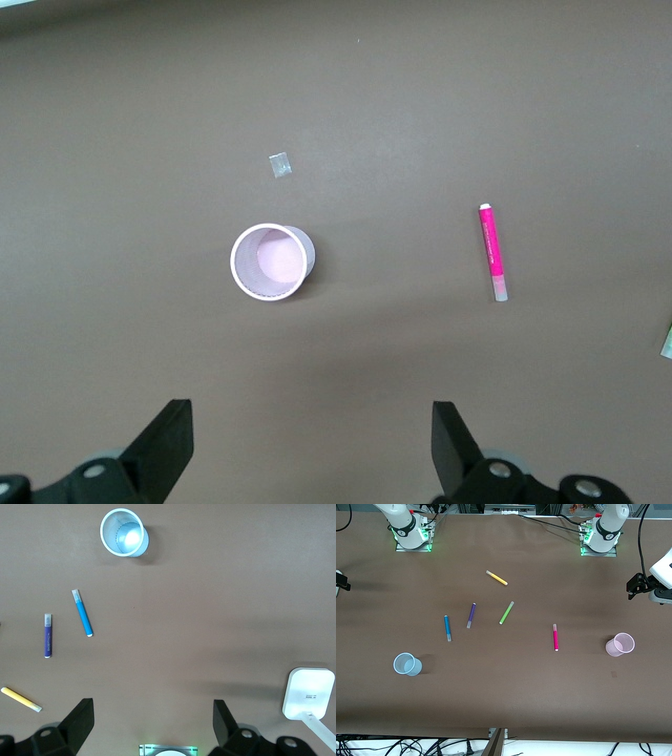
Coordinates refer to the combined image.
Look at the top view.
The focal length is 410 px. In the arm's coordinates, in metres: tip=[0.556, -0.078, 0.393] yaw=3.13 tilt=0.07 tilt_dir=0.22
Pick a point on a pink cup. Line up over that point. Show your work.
Pink cup: at (273, 262)
Going straight down, the gripper lands at: (353, 271)
Error right in the picture ~ -0.104 m
Error up in the picture ~ 0.016 m
Picture right, in the arm's axes = (cos(yaw), sin(yaw)) = (cos(3.13), sin(3.13)) = (-1.000, 0.012)
Picture up, in the arm's axes = (-sin(yaw), cos(yaw)) = (-0.012, -1.000)
Move = error right * picture right + error up * picture up = -0.104 * (-1.000, 0.012) + 0.016 * (-0.012, -1.000) = (0.104, -0.017) m
New position = tip + move = (0.556, -0.078) + (0.104, -0.017) = (0.660, -0.095) m
Distance to move = sqrt(0.104**2 + (-0.017)**2) = 0.105 m
Lined up already (within 0.02 m)? 0.105 >= 0.02, so no
